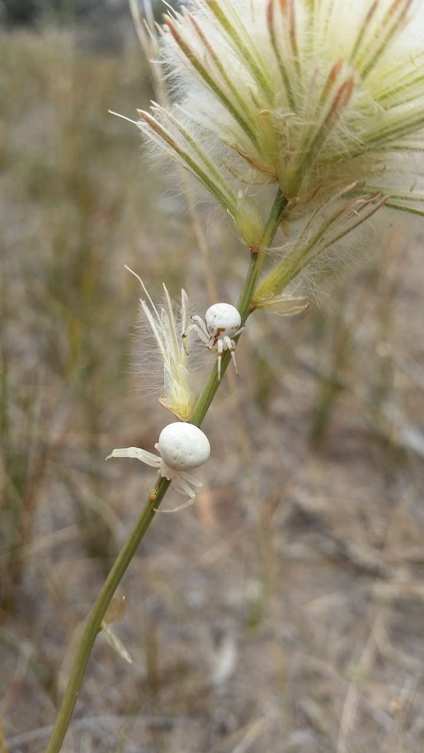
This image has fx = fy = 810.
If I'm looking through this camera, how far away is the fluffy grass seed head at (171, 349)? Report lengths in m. The estimated depth of the fluffy grass seed head at (171, 349) from the camera is 0.10 meters.
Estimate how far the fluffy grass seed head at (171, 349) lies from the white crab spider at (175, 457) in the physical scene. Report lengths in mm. distance from the white crab spider at (175, 457) to the fluffy grass seed head at (171, 349) is roughly 15 millimeters
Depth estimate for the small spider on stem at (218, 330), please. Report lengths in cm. In camera coordinates, the small spider on stem at (218, 330) has a depth of 9 centimeters.
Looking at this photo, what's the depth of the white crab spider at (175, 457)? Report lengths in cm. From the viewpoint of this photo, the white crab spider at (175, 457) is 9 centimeters away.
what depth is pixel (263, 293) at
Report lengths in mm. The depth of pixel (263, 293) is 96 millimeters.
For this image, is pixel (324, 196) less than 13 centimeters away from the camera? yes
